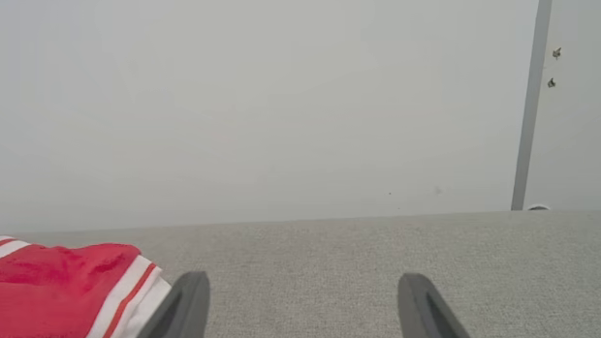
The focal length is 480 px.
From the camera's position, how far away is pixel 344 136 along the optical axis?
0.638 meters

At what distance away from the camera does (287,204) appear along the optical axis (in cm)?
67.5

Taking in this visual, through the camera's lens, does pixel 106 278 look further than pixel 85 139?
No

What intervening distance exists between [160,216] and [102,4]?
282 millimetres

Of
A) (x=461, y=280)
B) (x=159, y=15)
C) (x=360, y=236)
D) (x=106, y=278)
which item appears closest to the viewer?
(x=106, y=278)

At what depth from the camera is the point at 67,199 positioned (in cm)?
67.2

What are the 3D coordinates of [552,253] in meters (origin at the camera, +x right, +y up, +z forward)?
(0.208, -0.070, 0.394)

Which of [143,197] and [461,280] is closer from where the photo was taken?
[461,280]

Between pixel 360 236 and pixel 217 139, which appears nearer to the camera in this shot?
pixel 360 236

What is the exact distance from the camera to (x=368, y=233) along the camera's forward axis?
0.439m

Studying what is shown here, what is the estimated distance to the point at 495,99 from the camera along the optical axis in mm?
616

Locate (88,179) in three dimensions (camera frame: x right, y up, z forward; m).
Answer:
(-0.290, -0.015, 0.660)

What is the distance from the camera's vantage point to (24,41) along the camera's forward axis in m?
0.592

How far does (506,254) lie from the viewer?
15.45 inches

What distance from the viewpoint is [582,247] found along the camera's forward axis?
0.400 metres

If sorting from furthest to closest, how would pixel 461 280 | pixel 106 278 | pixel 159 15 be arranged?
pixel 159 15 → pixel 461 280 → pixel 106 278

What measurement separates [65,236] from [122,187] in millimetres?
165

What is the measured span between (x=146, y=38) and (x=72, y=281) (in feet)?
1.287

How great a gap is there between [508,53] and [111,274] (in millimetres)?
521

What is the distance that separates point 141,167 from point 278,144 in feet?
0.621

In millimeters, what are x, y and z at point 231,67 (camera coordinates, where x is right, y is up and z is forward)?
(-85, 125, 607)

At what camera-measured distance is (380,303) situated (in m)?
0.333

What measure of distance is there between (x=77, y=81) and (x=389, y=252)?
44.9 centimetres
